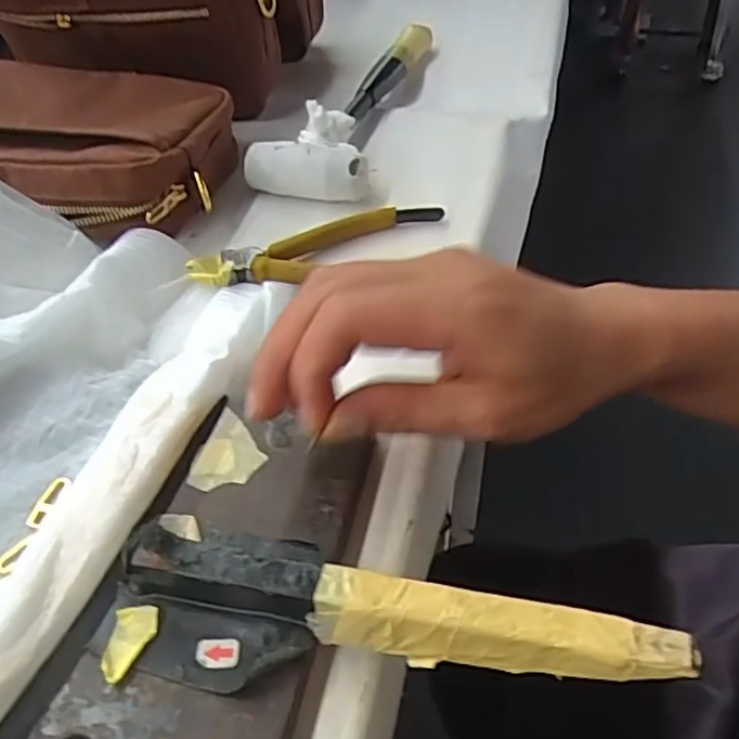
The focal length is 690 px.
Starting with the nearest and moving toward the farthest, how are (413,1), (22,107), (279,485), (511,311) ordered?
(511,311), (279,485), (22,107), (413,1)

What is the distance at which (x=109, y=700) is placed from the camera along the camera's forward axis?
215 millimetres

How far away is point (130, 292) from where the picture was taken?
34.0cm

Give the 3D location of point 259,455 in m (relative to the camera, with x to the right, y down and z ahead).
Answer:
(-0.044, 0.035, 0.280)

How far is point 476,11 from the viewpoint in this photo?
0.850 meters

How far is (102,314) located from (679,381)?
258mm

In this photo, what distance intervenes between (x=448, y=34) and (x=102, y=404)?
0.755m

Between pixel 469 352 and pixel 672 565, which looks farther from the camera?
pixel 672 565

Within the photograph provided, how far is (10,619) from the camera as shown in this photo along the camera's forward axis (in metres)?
0.214

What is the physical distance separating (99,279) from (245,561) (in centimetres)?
17.3

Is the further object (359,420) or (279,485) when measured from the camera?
(279,485)

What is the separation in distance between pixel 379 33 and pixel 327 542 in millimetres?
732

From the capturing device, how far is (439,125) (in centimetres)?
48.6

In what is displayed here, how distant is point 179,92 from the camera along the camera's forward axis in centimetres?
42.4

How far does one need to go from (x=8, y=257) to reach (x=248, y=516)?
0.605ft

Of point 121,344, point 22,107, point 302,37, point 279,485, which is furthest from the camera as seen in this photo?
point 302,37

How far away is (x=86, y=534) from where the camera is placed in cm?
23.7

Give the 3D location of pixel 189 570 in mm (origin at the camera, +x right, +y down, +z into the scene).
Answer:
(-57, 64, 219)

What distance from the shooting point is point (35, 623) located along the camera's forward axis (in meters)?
0.218

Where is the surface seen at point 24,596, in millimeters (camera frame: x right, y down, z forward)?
(-109, 72, 219)

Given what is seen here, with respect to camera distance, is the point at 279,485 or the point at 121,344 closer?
the point at 279,485

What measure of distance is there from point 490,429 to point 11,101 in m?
0.386

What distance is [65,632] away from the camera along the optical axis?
22.2 centimetres
